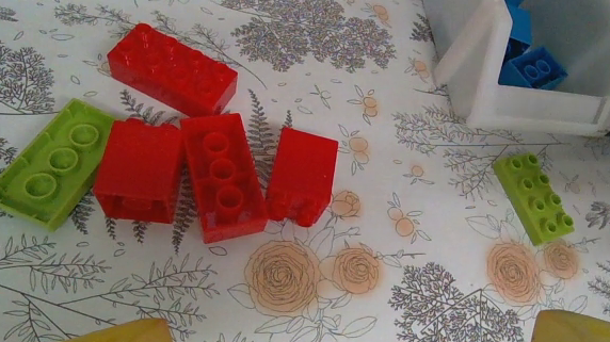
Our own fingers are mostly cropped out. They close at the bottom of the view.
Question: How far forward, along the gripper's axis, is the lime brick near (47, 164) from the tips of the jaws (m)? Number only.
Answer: 0.110

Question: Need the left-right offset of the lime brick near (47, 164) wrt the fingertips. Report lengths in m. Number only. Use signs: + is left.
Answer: 0.143

